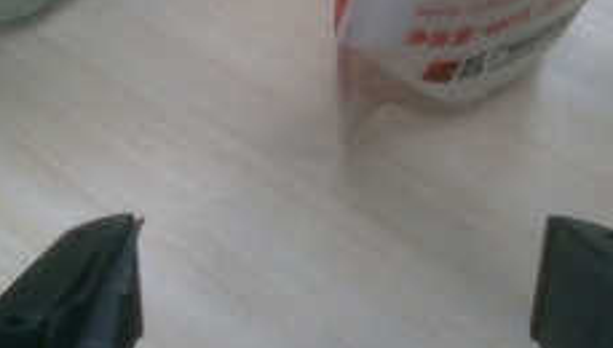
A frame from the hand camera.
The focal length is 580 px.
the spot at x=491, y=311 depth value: 14.6 centimetres.
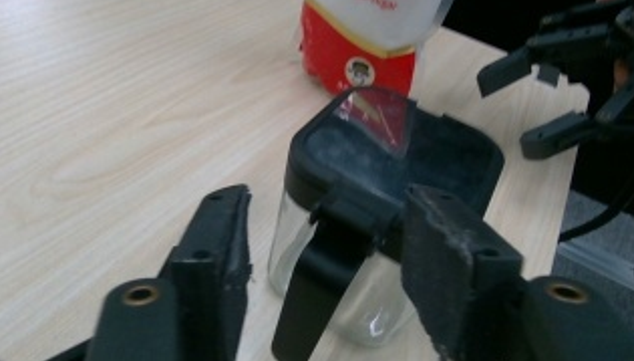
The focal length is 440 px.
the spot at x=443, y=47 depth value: 46.8 centimetres.
